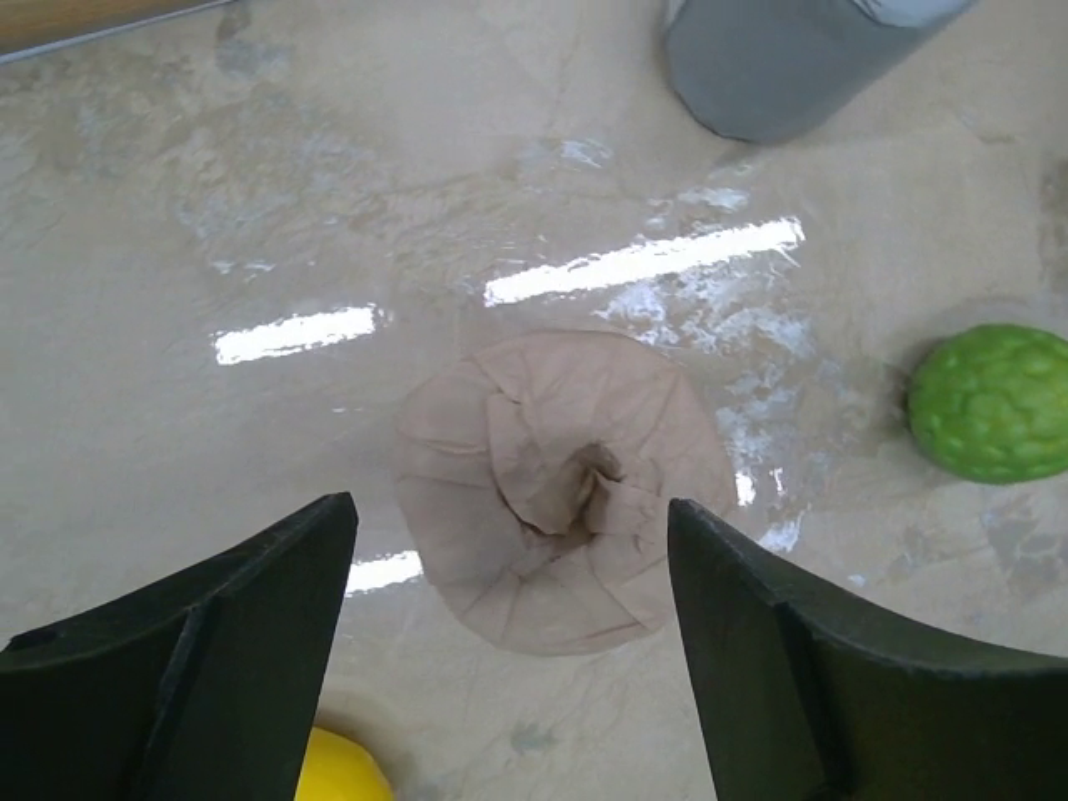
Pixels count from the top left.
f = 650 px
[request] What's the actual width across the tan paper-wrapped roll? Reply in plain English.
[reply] The physical width of the tan paper-wrapped roll comes out to 9.9 cm.
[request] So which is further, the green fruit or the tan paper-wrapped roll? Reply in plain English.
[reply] In this photo, of the green fruit and the tan paper-wrapped roll, the more distant one is the green fruit.
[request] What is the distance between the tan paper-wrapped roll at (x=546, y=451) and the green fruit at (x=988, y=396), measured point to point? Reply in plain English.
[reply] The straight-line distance between the tan paper-wrapped roll at (x=546, y=451) and the green fruit at (x=988, y=396) is 20.1 cm.
